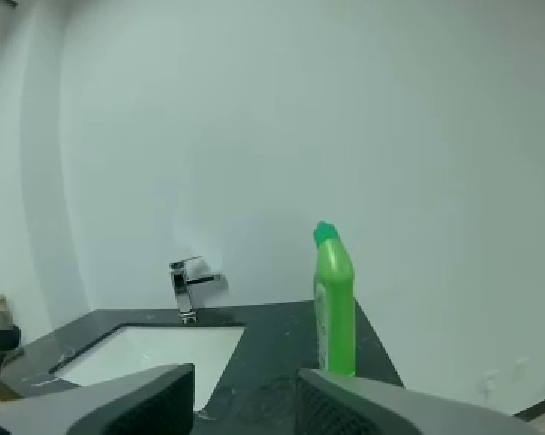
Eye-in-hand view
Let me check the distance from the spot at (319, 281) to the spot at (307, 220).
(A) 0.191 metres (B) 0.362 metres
(B)
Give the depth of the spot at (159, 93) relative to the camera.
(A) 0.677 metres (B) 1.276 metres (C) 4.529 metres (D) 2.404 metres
(A)
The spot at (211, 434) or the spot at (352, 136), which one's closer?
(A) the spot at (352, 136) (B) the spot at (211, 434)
(B)
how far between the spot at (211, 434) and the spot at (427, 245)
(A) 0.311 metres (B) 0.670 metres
(B)
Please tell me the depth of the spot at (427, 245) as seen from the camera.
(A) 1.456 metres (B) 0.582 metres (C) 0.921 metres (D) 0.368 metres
(B)
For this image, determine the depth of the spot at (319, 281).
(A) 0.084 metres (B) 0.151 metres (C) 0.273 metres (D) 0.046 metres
(C)
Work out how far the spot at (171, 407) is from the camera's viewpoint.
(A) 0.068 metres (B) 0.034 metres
(A)
